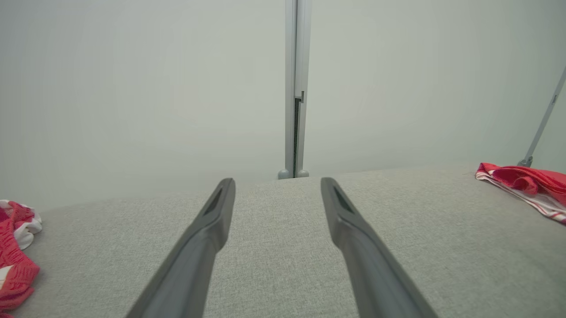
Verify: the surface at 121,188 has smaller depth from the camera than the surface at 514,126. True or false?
True
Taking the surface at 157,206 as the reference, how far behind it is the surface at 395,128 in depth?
41.8 cm more distance.
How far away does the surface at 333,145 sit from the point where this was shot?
The surface at 333,145 sits about 77.2 cm away.
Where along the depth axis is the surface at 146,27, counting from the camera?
I'd estimate 54.3 cm.
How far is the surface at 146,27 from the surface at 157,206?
My estimate is 49.3 cm.
